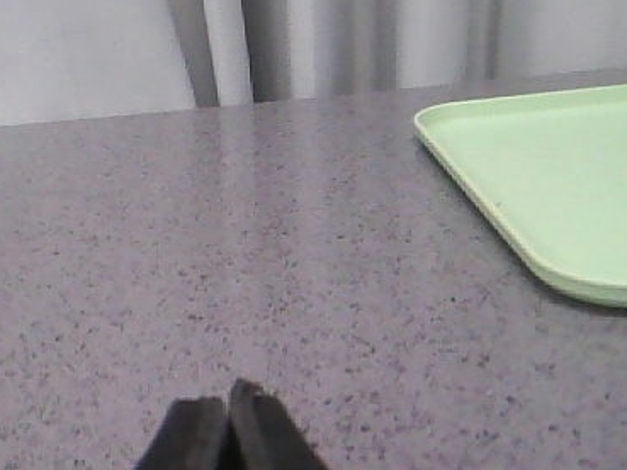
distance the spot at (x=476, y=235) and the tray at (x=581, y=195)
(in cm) 6.7
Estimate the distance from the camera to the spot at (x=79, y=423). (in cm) 26.7
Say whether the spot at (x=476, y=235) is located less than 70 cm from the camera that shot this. yes
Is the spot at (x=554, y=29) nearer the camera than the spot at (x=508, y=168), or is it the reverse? spot at (x=508, y=168)
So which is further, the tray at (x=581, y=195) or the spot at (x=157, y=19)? spot at (x=157, y=19)
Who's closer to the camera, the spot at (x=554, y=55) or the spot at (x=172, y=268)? spot at (x=172, y=268)
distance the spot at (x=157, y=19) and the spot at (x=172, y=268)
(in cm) 28.8
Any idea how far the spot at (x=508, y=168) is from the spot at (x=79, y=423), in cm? 28.7
